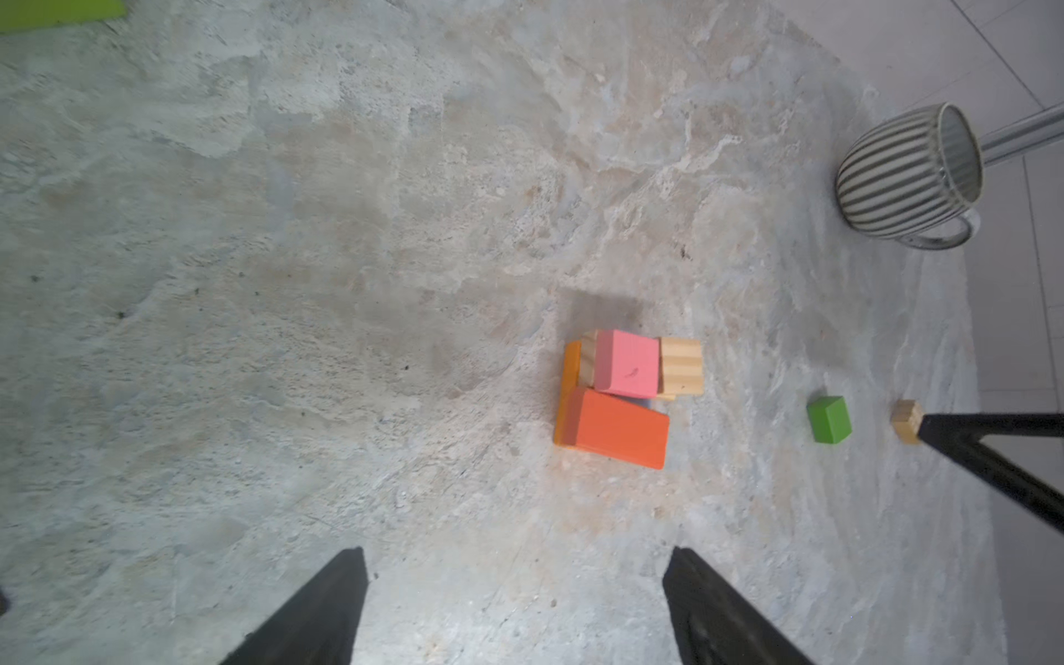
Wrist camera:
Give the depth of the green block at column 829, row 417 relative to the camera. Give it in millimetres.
310 mm
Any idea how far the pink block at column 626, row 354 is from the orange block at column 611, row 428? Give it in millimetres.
38 mm
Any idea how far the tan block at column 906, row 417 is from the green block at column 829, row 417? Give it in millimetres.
139 mm
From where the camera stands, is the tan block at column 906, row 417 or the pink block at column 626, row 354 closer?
The pink block
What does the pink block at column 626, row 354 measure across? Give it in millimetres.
34 mm
